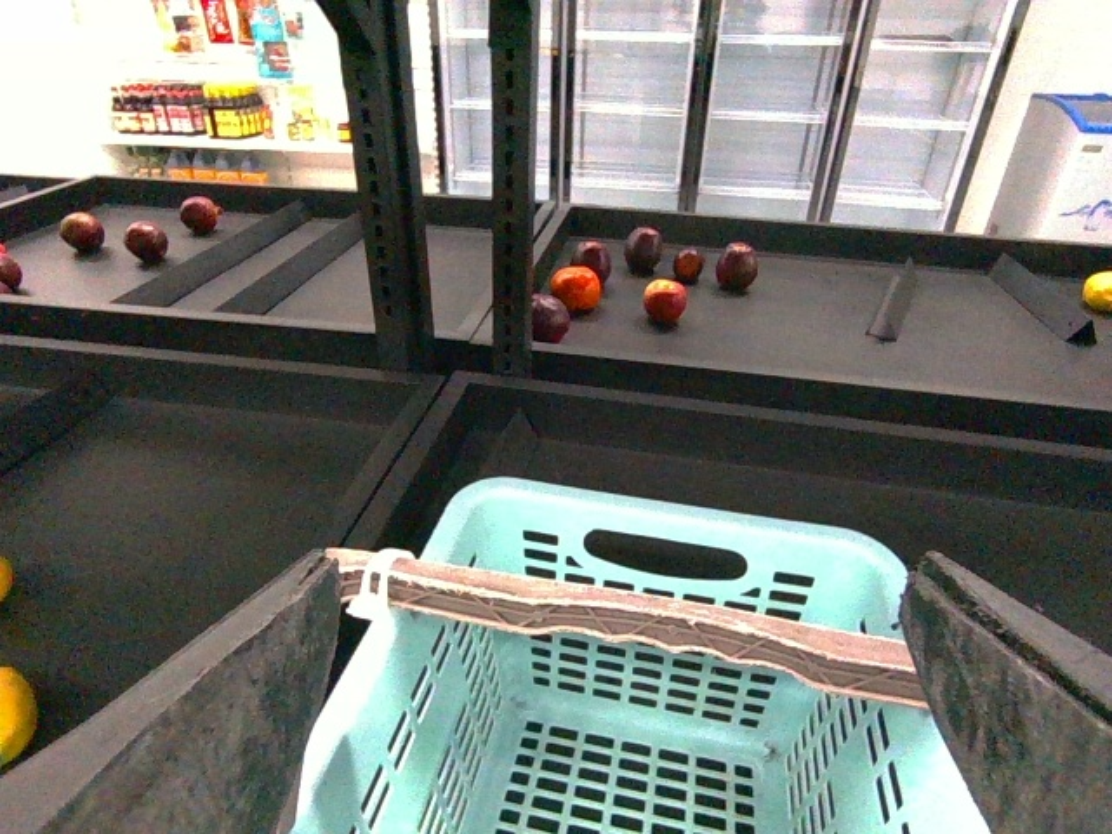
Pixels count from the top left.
Which one is farther, camera-wise: the basket at (x=671, y=695) or the handle at (x=642, y=612)? Tell me briefly.
The basket is further.
Estimate the apple at (x=664, y=299)'s real width, not how big it looks in the image. Tell me briefly.
7.3 centimeters, roughly.
Looking at this photo, what's the depth of the apple at (x=664, y=299)? Tell me briefly.
Roughly 116.8 centimeters from the viewpoint.
How far are the basket at (x=671, y=695) and the apple at (x=664, y=299) from each other? Tell me briefly.
approx 77.7 centimeters
